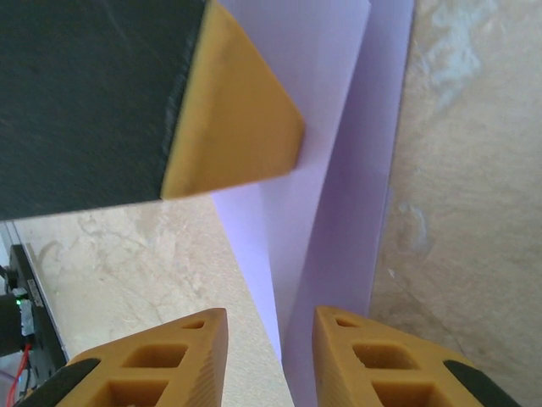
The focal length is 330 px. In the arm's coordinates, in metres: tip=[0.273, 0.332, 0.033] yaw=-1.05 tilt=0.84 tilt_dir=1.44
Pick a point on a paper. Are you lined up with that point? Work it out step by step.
Paper: pixel (303, 235)
Going straight down, the gripper lands at: (316, 303)
Offset right in the image ≈ -0.004 m
Offset up in the image ≈ 0.023 m
Image right, in the arm's axes = (cos(yaw), sin(yaw)) = (cos(-1.05), sin(-1.05)) = (0.498, -0.867)
Image up, in the arm's axes = (-sin(yaw), cos(yaw)) = (0.867, 0.498)
Move = offset right × image right + offset up × image up = -0.004 × (0.498, -0.867) + 0.023 × (0.867, 0.498) = (0.018, 0.015) m
Goal = tip + move = (0.273, 0.332) + (0.018, 0.015) = (0.291, 0.347) m
Length of the move = √(0.018² + 0.015²) = 0.023 m
Lined up (within 0.02 m)? 0.023 ≥ 0.02, so no
